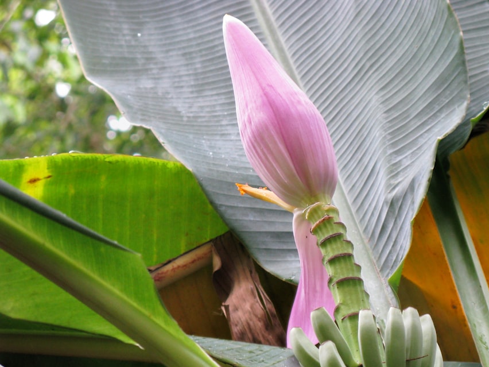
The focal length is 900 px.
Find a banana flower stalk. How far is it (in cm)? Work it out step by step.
Position in the image: (283, 155)
Opposite edges: (237, 19), (315, 341)
Size in pixels = sqrt((315 - 237)**2 + (341 - 19)**2) = 331 px
Real size ~ 22.7 cm
Depth = focal length * real size / size in pixels = 900 * 22.7 / 331 = 61.7 cm
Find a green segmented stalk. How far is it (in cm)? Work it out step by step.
Position in the image: (339, 270)
Opposite edges: (322, 203), (357, 358)
Size in pixels = sqrt((357 - 322)**2 + (358 - 203)**2) = 159 px
Real size ~ 10.3 cm
Depth = focal length * real size / size in pixels = 900 * 10.3 / 159 = 58.3 cm
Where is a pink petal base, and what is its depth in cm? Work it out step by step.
Position in the image: (309, 279)
Opposite edges: (298, 209), (313, 343)
Size in pixels = sqrt((313 - 298)**2 + (343 - 209)**2) = 135 px
Real size ~ 9.5 cm
Depth = focal length * real size / size in pixels = 900 * 9.5 / 135 = 63.3 cm
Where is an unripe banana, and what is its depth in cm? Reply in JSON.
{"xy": [372, 352], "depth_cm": 55.0}
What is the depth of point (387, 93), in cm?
83.2
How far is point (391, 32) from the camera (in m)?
0.852
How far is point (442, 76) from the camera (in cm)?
79.4
